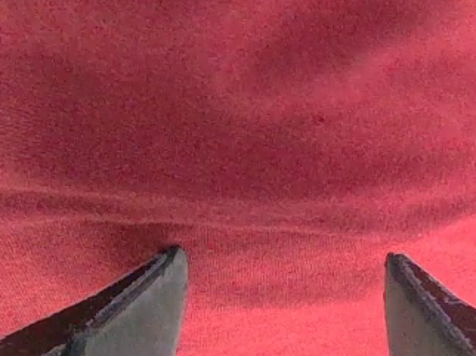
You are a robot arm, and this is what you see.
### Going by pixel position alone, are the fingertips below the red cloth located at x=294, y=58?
yes

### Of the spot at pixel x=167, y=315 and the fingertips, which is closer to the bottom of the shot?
the spot at pixel x=167, y=315

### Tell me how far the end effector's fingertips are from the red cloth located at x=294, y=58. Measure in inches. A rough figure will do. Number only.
2

